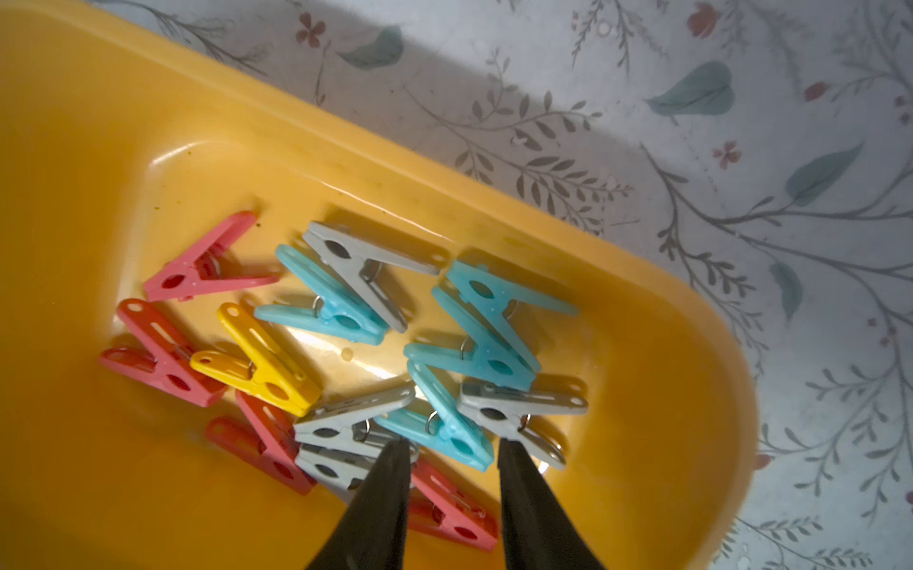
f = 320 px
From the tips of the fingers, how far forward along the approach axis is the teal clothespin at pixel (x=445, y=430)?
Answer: It's 3.6 cm.
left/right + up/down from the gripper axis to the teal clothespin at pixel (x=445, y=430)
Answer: You'd move 0.4 cm to the left and 3.1 cm down.
